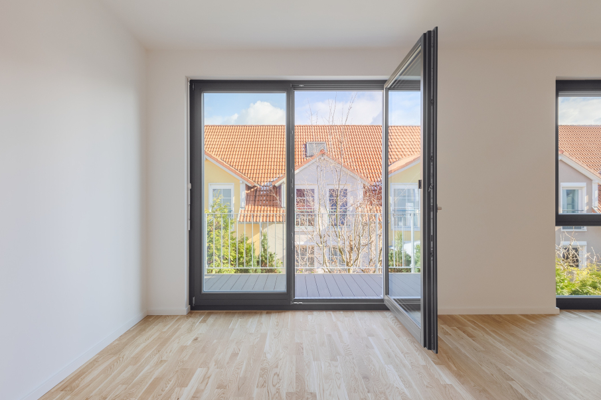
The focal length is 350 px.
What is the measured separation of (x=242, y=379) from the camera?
199 cm

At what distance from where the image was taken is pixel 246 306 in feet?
11.0

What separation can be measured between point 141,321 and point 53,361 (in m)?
1.13

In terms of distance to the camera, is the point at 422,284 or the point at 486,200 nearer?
the point at 422,284

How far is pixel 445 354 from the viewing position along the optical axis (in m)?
2.34

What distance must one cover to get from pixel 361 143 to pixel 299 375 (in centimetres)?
349

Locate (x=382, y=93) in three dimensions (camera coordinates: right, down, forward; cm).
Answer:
(78, -102, 342)

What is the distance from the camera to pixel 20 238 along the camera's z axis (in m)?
1.68

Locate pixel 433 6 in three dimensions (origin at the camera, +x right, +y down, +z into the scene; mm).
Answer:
(972, -1410, 2626)

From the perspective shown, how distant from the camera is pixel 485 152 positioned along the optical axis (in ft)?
10.9

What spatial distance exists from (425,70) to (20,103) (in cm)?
237

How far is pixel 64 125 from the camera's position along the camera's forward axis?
2039mm

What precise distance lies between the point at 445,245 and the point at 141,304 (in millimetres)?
2845

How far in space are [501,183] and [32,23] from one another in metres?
3.67

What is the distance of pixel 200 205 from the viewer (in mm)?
3380

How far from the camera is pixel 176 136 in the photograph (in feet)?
10.7

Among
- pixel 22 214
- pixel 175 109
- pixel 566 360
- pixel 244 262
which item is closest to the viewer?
pixel 22 214

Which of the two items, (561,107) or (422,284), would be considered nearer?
(422,284)

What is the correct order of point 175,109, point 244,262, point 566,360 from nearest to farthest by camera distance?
point 566,360 < point 175,109 < point 244,262

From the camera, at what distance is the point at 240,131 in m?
4.01

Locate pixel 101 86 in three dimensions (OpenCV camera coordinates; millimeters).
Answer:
(-1413, -803, 2469)

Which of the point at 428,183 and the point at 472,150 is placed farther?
the point at 472,150

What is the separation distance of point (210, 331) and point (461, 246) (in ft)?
7.76
